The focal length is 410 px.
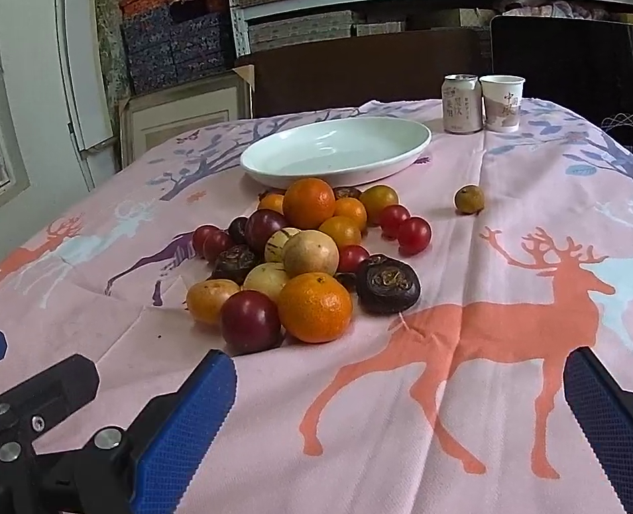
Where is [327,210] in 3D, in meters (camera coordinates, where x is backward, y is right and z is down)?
(-0.336, 0.008, -0.038)

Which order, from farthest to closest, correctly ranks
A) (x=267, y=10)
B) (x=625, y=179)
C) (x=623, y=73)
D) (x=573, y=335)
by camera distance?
(x=267, y=10) → (x=623, y=73) → (x=625, y=179) → (x=573, y=335)

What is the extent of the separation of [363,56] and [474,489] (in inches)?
54.59

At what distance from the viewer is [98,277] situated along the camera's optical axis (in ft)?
1.291

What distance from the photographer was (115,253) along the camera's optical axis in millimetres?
436

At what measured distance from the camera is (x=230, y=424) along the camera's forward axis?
204 mm

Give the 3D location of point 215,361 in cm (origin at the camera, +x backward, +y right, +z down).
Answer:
(-11.0, -2.9, 2.9)

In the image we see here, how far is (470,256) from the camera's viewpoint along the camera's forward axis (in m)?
0.302

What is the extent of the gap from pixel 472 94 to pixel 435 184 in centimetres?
22.9

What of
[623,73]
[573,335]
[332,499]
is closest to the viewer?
[332,499]

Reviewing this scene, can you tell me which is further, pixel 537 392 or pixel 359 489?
pixel 537 392

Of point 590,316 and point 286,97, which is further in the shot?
point 286,97

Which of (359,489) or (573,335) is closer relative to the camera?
(359,489)

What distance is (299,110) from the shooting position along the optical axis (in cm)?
141.4

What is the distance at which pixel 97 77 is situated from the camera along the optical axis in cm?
145.6

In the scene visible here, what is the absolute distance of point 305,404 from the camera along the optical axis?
0.208m

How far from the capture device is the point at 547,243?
29.6 centimetres

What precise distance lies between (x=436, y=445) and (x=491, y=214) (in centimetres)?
23.8

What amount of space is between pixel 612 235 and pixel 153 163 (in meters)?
0.739

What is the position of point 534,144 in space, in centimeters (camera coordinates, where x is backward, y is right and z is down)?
(-48.0, 29.0, -15.4)

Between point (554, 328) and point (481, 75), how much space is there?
1.249 meters

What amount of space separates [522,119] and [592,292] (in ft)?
1.520

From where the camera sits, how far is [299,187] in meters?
0.340
